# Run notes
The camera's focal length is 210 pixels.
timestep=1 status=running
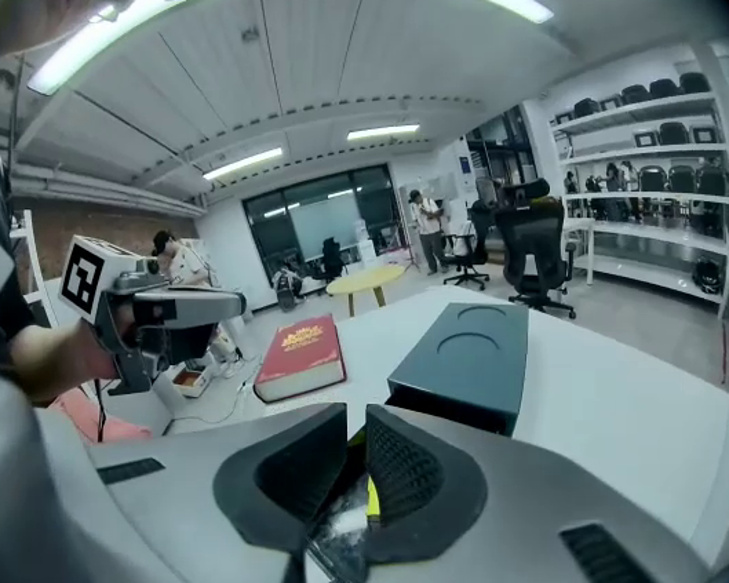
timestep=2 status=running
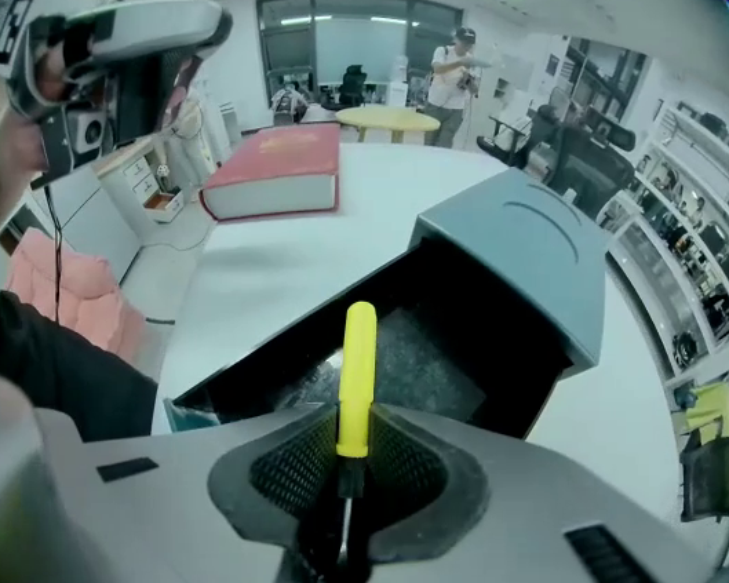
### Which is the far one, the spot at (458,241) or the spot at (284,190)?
the spot at (284,190)

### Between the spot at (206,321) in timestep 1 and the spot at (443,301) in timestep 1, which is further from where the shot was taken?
the spot at (443,301) in timestep 1

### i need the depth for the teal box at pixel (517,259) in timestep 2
0.13 m

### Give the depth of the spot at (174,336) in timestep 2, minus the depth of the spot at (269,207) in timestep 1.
-4.16 m

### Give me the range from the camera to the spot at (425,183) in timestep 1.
4.44 m

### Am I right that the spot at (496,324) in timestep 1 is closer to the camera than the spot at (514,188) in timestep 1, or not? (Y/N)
Y

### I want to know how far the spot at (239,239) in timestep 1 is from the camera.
4.16 m

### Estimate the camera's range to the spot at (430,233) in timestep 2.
0.14 m

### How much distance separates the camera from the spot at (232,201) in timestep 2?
0.23 m

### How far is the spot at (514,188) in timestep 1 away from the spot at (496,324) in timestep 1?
1.44 m

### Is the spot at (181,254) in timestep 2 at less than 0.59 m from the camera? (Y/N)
N

